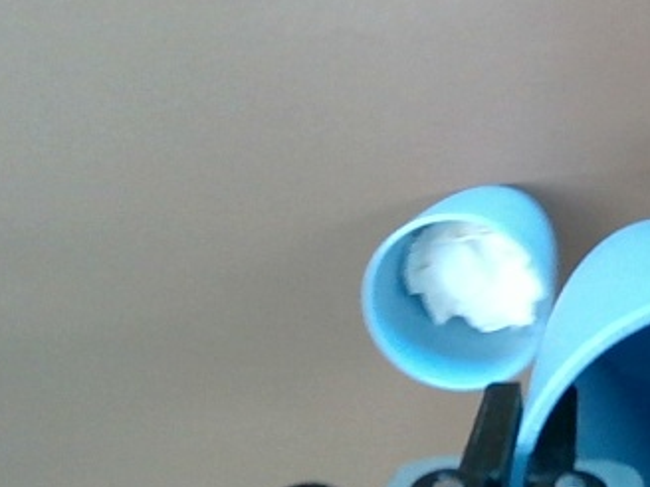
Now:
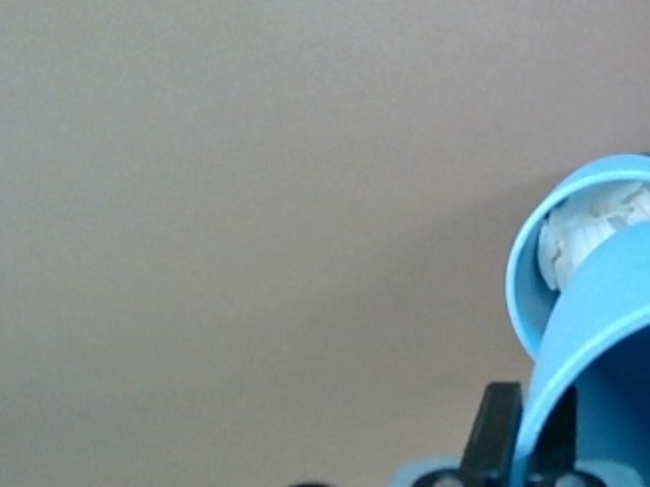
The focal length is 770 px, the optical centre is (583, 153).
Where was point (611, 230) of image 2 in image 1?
[458, 251]
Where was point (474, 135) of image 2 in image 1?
[379, 154]
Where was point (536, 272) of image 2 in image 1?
[399, 282]
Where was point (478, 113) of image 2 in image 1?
[383, 136]
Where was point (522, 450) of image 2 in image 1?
on the gripper
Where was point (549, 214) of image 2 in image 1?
[416, 232]
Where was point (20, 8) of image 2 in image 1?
[8, 13]
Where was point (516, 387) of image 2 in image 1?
on the gripper
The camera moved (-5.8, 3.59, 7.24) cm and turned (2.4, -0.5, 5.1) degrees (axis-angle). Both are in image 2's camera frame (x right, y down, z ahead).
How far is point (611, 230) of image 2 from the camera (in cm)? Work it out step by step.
Same point in image 1: (458, 251)
Lens distortion: small
With the camera's turn undone = (458, 251) rotated by (-2.4, 0.5, -5.1) degrees = (475, 294)
Shift in x = 475 - 611 = -136 px
Pixels from centre = 475 - 583 = -108 px
Depth = (focal length · move right - pixels from centre · move ahead) / shift = (770 · (-5.8) - (-108) · 7.24) / (-136) = (-4466 - (-781.92)) / (-136) = -3684.08 / (-136) = 27.1 cm
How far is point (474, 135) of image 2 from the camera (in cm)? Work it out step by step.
Same point in image 1: (379, 154)
Lens distortion: small
With the camera's turn undone = (379, 154) rotated by (-2.4, 0.5, -5.1) degrees = (388, 204)
Shift in x = 388 - 474 = -86 px
Pixels from centre = 388 - 583 = -195 px
Depth = (focal length · move right - pixels from centre · move ahead) / shift = (770 · (-5.8) - (-195) · 7.24) / (-86) = (-4466 - (-1411.8)) / (-86) = -3054.2 / (-86) = 35.5 cm
